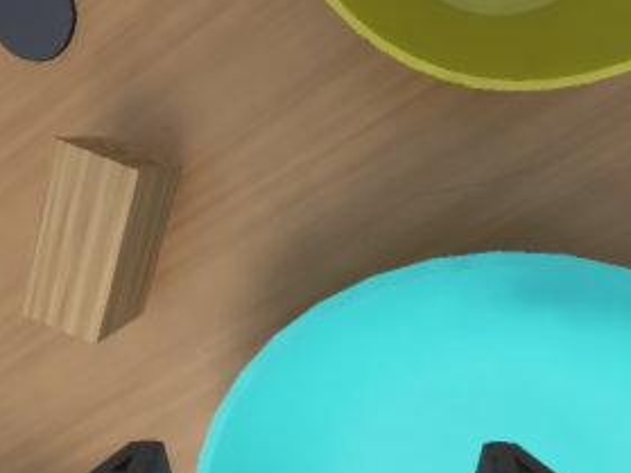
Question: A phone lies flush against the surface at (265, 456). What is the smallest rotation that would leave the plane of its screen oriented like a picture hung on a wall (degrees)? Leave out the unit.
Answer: 48

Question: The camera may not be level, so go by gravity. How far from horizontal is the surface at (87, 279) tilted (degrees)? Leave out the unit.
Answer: 0

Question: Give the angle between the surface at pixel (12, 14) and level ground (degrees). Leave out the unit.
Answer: 0

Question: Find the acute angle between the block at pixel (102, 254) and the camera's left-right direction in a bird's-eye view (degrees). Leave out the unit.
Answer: 70

